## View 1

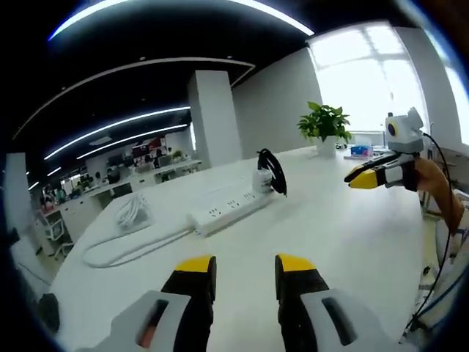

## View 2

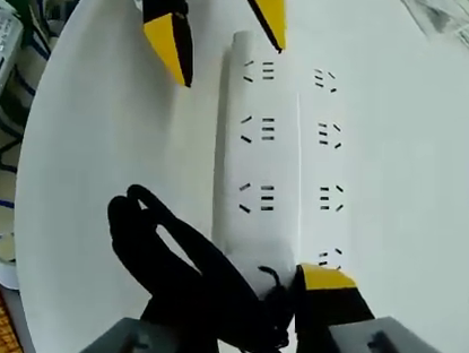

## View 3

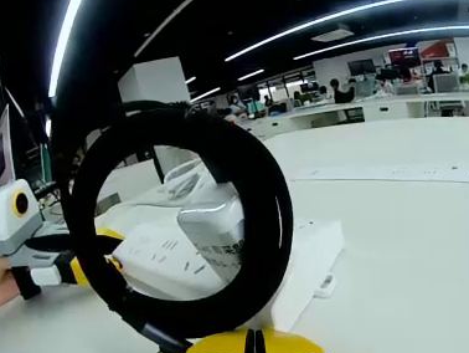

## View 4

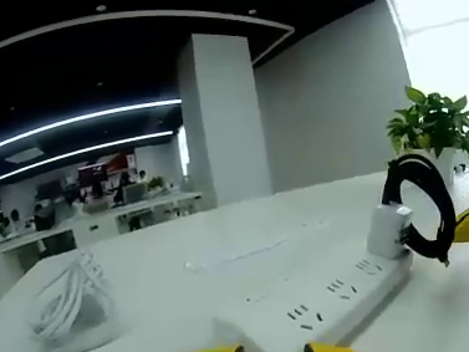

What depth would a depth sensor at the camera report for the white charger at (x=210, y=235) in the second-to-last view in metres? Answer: 0.1 m.
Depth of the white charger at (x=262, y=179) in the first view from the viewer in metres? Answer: 0.3 m.
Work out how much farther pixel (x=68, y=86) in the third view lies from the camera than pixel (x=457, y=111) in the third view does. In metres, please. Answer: 1.5 m.
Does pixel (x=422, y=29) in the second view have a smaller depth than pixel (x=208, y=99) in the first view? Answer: Yes.
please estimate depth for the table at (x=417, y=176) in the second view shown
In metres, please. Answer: 0.2 m.
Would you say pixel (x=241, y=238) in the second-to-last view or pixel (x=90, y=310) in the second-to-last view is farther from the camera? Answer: Pixel (x=90, y=310) in the second-to-last view.
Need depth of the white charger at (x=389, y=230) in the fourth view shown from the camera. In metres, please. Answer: 0.2 m.
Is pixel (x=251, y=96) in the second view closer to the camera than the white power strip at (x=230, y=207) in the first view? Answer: Yes.
